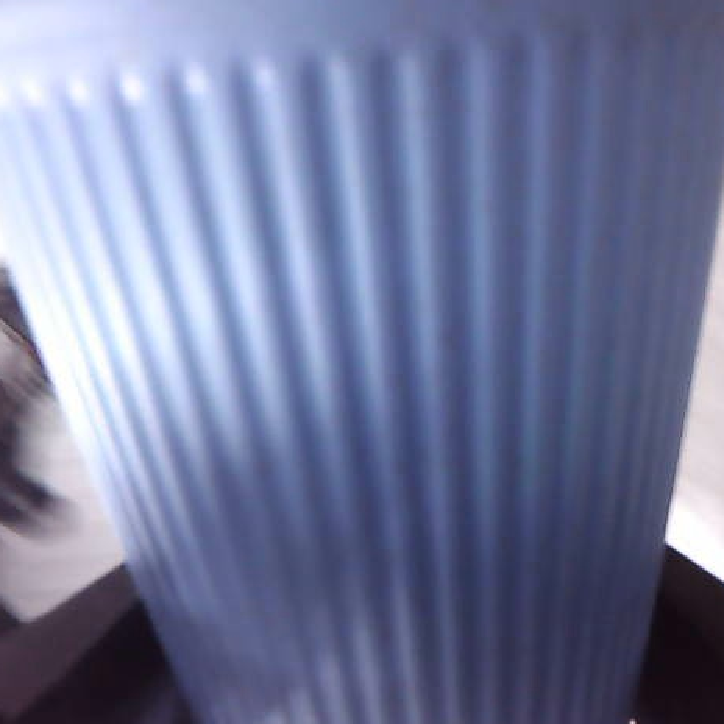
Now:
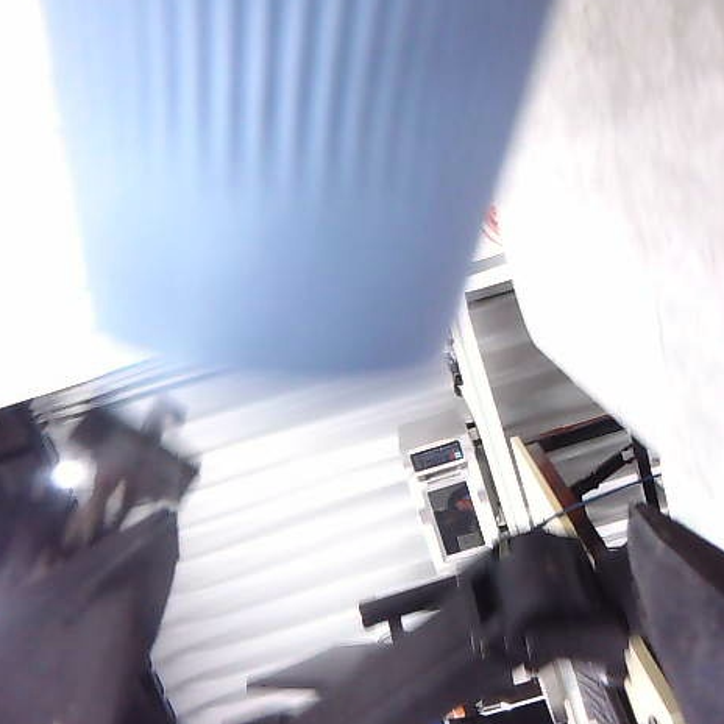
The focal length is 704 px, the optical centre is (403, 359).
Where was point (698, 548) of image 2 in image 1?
on the gripper
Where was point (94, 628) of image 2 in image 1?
on the gripper
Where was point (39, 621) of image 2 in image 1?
on the gripper
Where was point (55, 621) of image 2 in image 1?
on the gripper
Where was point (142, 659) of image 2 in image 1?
on the gripper
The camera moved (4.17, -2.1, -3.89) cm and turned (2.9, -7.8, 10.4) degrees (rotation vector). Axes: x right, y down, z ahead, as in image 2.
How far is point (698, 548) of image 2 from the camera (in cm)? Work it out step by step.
Match in image 1: it moves with the camera, so can't triangulate
Estimated depth ≈ 10.7 cm
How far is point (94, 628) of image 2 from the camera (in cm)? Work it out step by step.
Match in image 1: it moves with the camera, so can't triangulate
Estimated depth ≈ 9.5 cm
